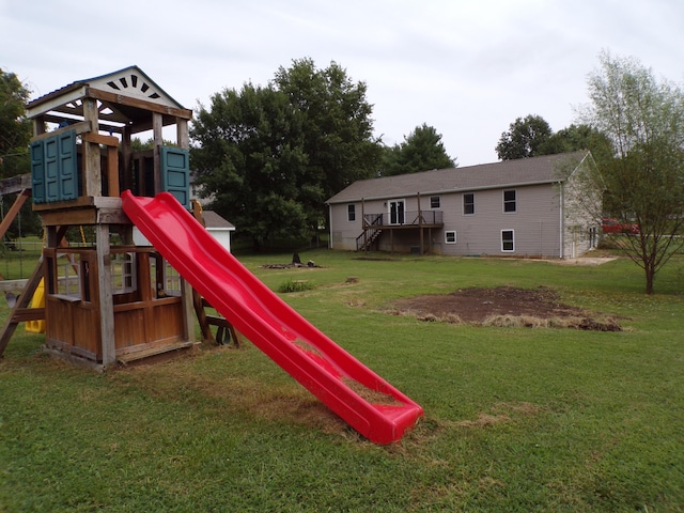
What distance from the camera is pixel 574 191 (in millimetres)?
13258

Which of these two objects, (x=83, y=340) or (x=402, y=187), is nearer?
(x=83, y=340)

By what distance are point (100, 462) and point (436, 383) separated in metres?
3.27

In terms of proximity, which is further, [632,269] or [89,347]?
[632,269]

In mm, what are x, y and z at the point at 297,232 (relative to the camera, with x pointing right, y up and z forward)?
(-3268, 1772, 33500)

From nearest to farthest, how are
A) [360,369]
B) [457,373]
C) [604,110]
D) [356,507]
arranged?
1. [356,507]
2. [360,369]
3. [457,373]
4. [604,110]

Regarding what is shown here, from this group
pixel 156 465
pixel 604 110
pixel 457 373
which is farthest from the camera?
pixel 604 110

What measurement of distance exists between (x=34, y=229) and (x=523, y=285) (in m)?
24.2

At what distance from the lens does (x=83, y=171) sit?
18.7ft

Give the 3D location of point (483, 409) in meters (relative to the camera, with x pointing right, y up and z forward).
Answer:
(1.32, -1.43, 4.24)

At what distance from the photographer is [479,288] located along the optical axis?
13375 mm

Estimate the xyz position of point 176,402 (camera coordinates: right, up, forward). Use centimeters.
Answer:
(-166, -147, 458)

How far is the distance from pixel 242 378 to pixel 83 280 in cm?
258

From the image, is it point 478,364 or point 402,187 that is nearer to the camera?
point 478,364

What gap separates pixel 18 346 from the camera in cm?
709

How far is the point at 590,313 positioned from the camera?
9.37 meters

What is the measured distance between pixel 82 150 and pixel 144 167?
3.56 feet

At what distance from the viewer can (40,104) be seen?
20.5 feet

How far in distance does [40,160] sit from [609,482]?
7261 mm

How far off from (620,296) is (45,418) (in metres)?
12.5

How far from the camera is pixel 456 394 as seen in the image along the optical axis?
4625 mm

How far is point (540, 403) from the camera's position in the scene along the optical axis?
439 centimetres

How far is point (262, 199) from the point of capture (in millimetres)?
32844
